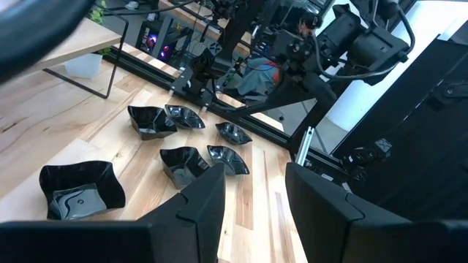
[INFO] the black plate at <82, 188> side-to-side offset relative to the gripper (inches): left by 9.0
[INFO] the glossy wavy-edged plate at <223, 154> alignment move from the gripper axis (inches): left by 1.5 / down by 6.6
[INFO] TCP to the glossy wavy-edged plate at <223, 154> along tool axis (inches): 15.1
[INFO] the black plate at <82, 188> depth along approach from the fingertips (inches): 7.4
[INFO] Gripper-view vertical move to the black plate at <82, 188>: down
